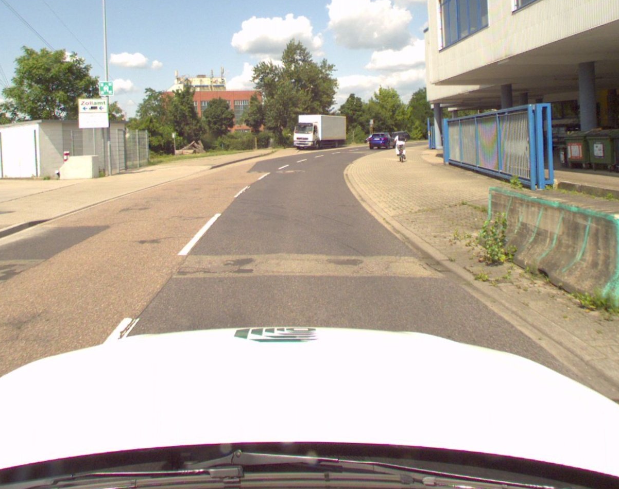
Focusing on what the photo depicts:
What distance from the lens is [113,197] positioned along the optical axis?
14.2 m

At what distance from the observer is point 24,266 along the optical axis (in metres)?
6.47

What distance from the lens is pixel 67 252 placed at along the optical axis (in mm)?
7062

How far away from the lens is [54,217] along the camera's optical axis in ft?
34.6

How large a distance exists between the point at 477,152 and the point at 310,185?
20.1ft

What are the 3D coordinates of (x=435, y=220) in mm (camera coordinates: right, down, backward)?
(2281, -498, -9568)

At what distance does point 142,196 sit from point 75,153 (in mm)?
9096

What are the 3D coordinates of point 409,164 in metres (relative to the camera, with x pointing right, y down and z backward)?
(4.69, -3.87, -24.39)

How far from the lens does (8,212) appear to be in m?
11.0

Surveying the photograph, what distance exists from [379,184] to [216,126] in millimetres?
54744

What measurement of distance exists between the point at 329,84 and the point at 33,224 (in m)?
49.4

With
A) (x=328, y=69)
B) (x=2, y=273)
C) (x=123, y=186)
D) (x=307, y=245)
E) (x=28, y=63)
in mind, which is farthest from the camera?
(x=328, y=69)

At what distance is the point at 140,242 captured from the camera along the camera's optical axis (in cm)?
769

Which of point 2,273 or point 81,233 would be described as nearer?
point 2,273

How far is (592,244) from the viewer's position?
203 inches

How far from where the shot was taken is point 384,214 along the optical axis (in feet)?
34.0

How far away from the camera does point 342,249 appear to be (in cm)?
718

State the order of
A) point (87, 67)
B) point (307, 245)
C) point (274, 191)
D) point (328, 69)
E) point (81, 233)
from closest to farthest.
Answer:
point (307, 245) < point (81, 233) < point (274, 191) < point (87, 67) < point (328, 69)

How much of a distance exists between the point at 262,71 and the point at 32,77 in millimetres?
23163

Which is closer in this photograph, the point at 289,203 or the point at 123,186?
the point at 289,203

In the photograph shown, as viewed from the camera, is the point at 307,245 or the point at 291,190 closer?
the point at 307,245

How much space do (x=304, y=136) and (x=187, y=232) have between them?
4215cm

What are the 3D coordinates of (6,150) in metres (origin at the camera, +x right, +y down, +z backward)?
(-14.93, -4.46, -22.91)
